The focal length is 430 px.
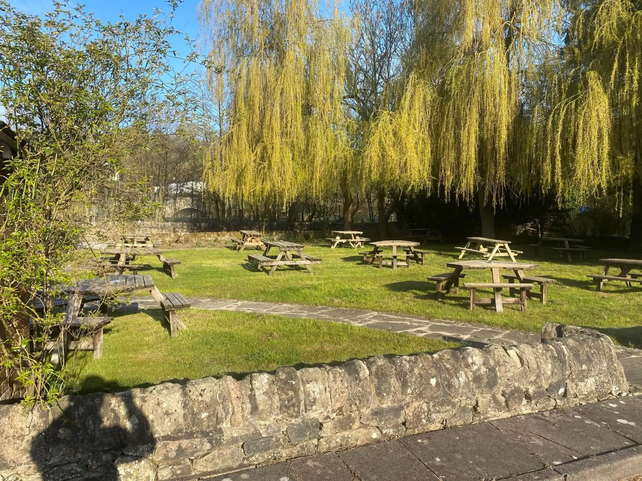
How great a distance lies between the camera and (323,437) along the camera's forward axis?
298cm

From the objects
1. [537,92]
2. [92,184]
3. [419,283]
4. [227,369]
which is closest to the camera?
[92,184]

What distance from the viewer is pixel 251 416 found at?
284cm

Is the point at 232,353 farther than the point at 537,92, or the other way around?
the point at 537,92

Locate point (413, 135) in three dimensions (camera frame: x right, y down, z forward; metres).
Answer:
(3.25, -3.67, 15.21)

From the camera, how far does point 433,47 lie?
15.5 m

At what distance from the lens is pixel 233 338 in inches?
227

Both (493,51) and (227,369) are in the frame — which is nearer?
(227,369)

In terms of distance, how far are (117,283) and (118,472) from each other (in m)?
4.16

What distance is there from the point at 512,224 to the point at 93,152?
20428mm

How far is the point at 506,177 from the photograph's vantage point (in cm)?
1452

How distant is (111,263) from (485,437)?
10257 mm

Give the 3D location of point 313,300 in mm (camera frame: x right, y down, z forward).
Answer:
(-144, 1162, 8469)

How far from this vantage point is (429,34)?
51.7 ft

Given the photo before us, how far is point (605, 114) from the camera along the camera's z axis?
11953 mm

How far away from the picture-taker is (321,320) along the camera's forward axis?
679cm

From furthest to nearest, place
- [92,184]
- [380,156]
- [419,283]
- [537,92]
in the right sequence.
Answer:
1. [380,156]
2. [537,92]
3. [419,283]
4. [92,184]

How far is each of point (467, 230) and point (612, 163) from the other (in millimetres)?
9239

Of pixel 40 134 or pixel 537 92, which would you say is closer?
pixel 40 134

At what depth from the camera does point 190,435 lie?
2.72 m

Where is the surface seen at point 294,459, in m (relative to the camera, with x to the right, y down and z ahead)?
(-0.18, 1.44, 2.87)

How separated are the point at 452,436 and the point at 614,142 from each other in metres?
12.9

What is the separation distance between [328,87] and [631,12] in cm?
1048
